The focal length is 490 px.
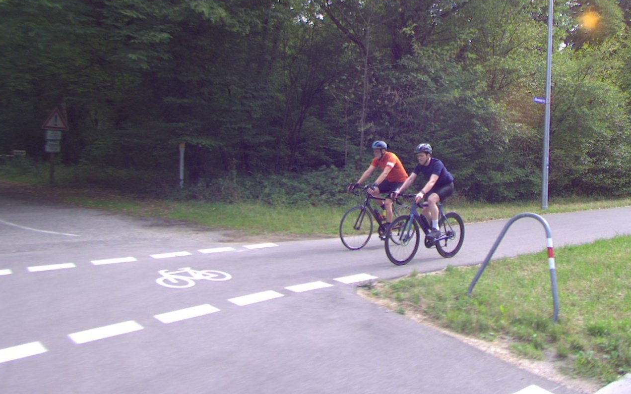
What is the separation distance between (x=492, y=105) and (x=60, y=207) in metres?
11.5

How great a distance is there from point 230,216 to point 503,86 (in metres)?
10.0

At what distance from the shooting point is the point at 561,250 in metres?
7.80

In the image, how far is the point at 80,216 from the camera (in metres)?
11.0

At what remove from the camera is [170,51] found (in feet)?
49.2

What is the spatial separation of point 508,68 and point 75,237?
12.1 meters

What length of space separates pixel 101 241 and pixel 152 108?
907 centimetres

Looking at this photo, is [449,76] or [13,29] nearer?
[13,29]

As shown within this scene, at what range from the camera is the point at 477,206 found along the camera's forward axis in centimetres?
1327

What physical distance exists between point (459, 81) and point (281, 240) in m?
8.17

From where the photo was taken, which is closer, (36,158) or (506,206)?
(506,206)

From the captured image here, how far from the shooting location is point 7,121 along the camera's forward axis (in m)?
34.2

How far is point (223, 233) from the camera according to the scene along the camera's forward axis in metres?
9.31

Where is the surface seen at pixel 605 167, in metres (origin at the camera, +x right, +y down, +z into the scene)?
(11.47, -1.11, 18.33)

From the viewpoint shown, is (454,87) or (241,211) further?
(454,87)

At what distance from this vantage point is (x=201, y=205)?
12.9 meters

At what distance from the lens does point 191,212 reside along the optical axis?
11.8 meters

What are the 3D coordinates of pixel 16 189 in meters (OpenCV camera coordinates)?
(-9.79, -0.30, 17.54)

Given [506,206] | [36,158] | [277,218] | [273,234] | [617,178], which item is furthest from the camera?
[36,158]

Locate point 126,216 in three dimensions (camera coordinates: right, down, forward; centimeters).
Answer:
(-409, 40, 1136)

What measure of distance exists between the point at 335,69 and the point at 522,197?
8550 millimetres

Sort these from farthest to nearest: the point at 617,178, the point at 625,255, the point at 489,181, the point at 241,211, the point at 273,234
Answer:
the point at 617,178 → the point at 489,181 → the point at 241,211 → the point at 273,234 → the point at 625,255

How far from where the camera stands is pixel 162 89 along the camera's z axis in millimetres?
16266
